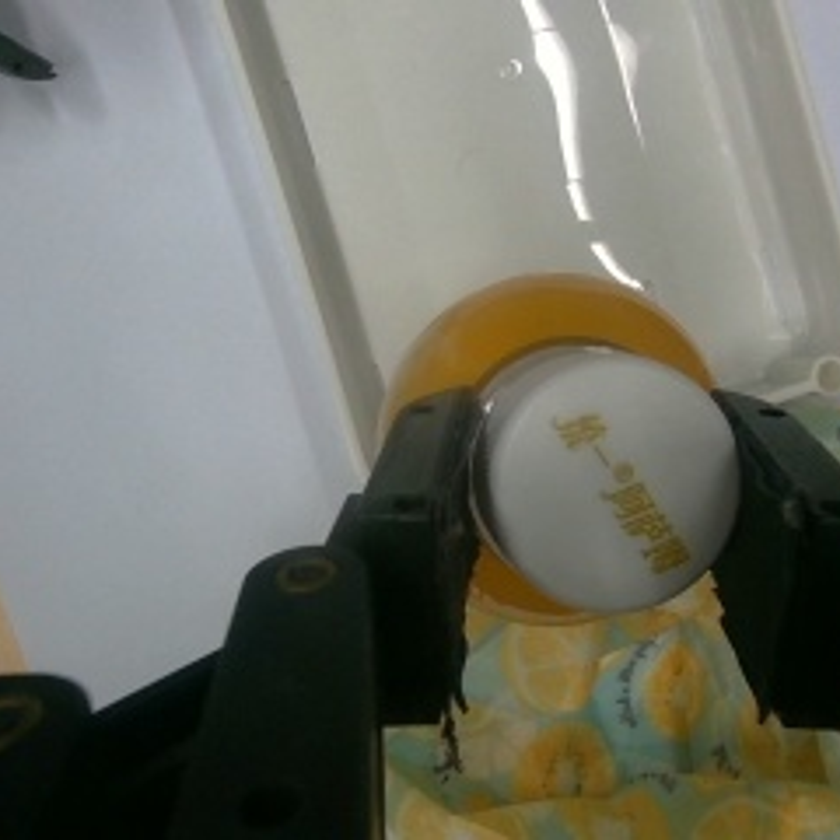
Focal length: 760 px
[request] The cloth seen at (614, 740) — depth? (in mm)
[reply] about 323 mm
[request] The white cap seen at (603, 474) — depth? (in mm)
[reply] about 92 mm
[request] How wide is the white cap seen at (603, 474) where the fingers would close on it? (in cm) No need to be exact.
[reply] about 3 cm
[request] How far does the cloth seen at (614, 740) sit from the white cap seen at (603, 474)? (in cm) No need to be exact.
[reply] about 27 cm
